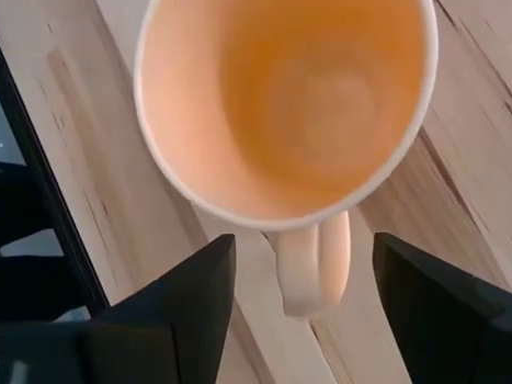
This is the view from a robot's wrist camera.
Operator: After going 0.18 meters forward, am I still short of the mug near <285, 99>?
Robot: nope
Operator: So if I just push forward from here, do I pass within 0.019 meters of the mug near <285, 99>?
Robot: nope
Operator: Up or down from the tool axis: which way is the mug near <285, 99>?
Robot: up
